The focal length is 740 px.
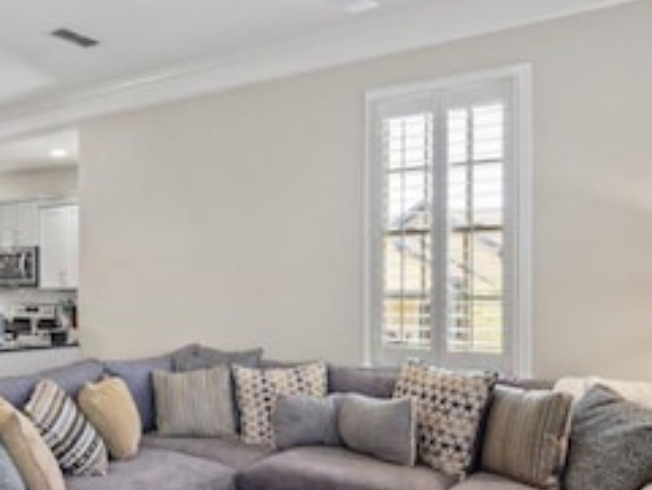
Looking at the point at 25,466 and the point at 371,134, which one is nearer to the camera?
the point at 25,466

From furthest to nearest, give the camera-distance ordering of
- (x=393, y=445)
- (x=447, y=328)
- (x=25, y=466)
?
1. (x=447, y=328)
2. (x=393, y=445)
3. (x=25, y=466)

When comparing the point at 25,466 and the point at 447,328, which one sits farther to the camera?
the point at 447,328

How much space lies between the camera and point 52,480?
2.88 m

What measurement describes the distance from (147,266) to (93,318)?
28.5 inches

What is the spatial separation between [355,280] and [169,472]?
1.82m

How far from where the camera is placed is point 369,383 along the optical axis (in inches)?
167

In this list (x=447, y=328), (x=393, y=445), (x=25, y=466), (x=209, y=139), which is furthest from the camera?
(x=209, y=139)

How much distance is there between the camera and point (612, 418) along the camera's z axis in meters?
3.42

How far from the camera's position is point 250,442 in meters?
4.15

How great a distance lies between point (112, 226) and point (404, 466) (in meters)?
3.17

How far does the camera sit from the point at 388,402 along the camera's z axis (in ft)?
12.7

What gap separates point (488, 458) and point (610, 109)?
1866mm

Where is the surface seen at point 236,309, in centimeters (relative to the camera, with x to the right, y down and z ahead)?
(-63, 45, 510)

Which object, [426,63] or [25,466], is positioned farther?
[426,63]

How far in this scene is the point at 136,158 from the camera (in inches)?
221

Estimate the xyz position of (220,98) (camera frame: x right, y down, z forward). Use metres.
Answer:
(-0.77, -1.00, 5.28)

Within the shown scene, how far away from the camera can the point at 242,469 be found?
3.63 meters

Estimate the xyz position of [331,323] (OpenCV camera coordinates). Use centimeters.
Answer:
(0, 50, 476)

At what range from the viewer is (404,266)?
4.61 meters

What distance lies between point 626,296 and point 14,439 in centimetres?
304

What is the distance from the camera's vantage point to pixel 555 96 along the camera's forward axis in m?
4.34

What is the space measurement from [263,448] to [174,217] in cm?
204
